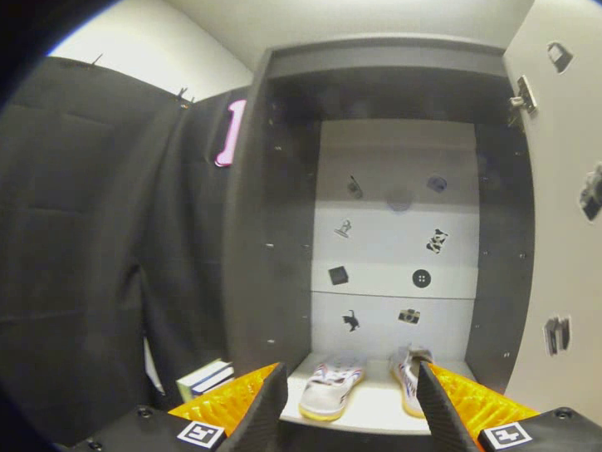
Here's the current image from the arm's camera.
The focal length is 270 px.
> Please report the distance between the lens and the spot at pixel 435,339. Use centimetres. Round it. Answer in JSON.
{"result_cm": 47}
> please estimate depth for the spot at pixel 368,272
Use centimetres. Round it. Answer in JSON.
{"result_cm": 55}
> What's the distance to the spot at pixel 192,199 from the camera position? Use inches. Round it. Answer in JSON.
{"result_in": 31}
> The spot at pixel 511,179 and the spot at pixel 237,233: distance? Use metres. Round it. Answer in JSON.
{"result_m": 0.38}
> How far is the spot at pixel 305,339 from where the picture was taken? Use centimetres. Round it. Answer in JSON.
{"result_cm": 52}
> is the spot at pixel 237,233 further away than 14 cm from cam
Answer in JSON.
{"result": true}
